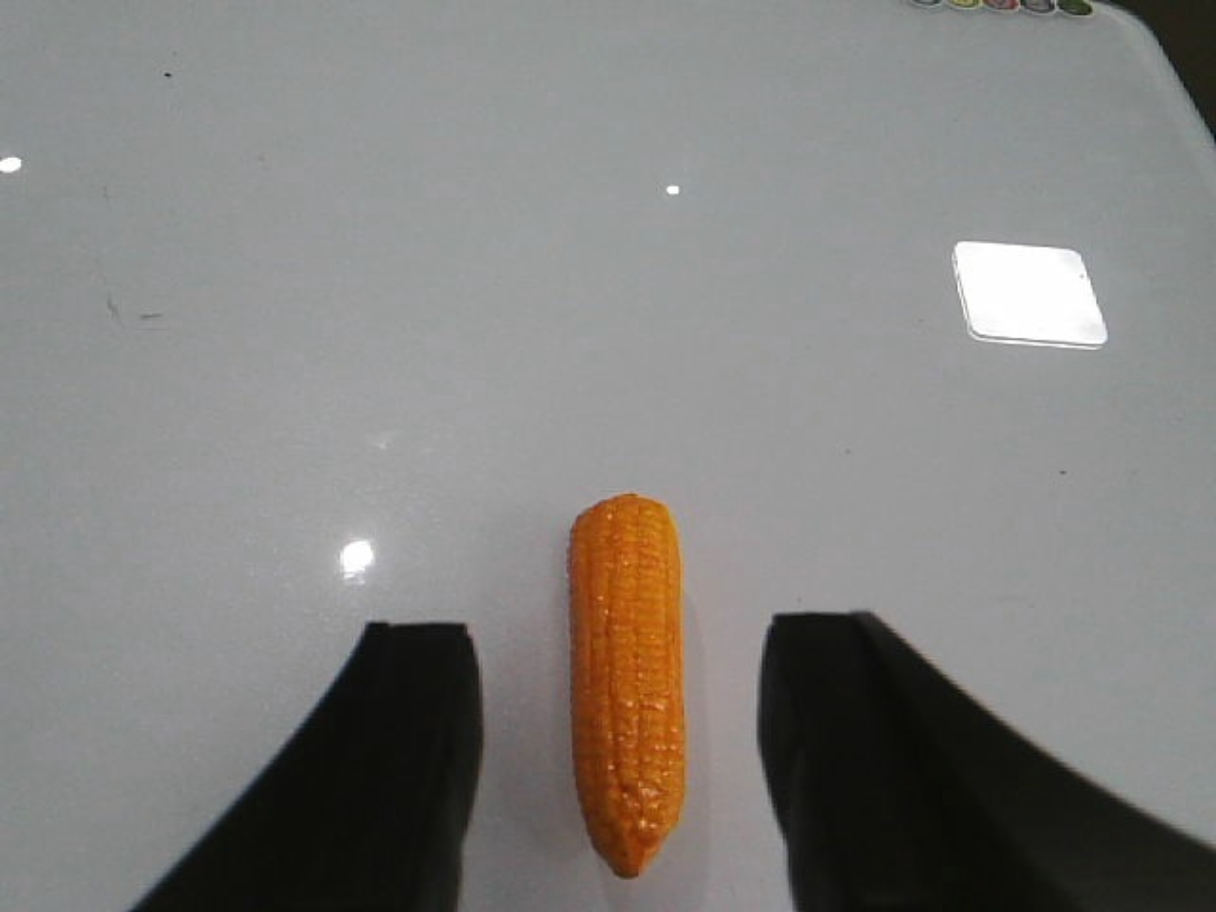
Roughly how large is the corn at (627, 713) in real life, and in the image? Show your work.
Real span ≈ 13.5 cm
Opposite edges: (623, 494), (631, 876)
Apparent span = √((631 − 623)² + (876 − 494)²) = 382 px
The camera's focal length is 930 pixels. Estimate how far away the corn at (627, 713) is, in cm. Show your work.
Depth = focal length × real span ÷ apparent span = 930 × 13.5 ÷ 382 = 32.9 cm
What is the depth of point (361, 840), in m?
0.08
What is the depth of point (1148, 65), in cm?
66.5
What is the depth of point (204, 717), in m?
0.35
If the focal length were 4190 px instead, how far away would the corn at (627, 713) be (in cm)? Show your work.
Depth = focal length × real span ÷ apparent span = 4190 × 13.5 ÷ 382 = 148.1 cm
